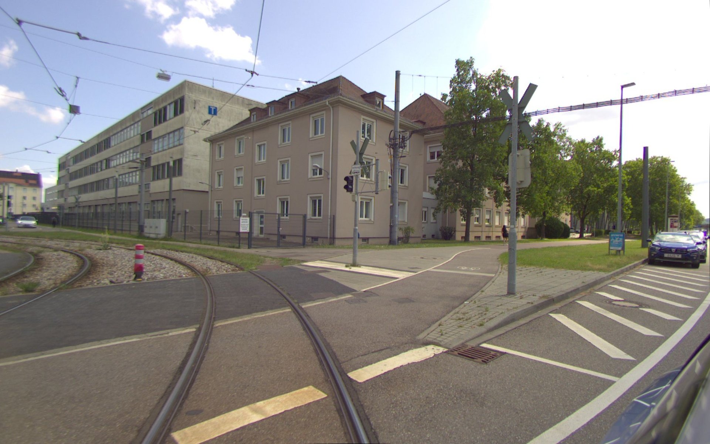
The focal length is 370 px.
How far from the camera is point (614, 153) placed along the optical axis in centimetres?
5859

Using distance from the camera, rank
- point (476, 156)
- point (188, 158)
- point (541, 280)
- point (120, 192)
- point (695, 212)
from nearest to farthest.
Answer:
1. point (541, 280)
2. point (476, 156)
3. point (188, 158)
4. point (120, 192)
5. point (695, 212)

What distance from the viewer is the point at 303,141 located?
2867 cm

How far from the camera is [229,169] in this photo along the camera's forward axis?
36.7m

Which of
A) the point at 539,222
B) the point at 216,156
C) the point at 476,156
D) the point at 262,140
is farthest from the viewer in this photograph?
the point at 539,222

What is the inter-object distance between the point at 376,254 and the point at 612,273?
885 cm

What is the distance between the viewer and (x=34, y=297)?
255 inches

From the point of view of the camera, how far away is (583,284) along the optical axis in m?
8.92

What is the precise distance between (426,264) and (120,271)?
964 cm

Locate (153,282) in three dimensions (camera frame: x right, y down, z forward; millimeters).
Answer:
(-4513, 1419, 8427)

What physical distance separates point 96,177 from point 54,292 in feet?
269

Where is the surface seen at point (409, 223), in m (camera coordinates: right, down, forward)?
(5.24, 0.51, 32.28)

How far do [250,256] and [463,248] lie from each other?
1356cm

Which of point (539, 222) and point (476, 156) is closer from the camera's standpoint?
point (476, 156)

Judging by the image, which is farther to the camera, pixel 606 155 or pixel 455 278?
pixel 606 155

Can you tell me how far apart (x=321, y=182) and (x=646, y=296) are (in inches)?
832

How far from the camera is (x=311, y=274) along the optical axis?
34.0 feet

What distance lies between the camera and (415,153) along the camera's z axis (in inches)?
1291

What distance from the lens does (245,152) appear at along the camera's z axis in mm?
34673

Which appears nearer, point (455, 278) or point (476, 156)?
point (455, 278)

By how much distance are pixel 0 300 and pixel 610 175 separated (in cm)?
7154

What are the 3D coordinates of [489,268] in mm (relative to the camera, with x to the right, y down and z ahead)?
(4675, 1648, 12288)

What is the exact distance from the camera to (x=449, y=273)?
35.3ft
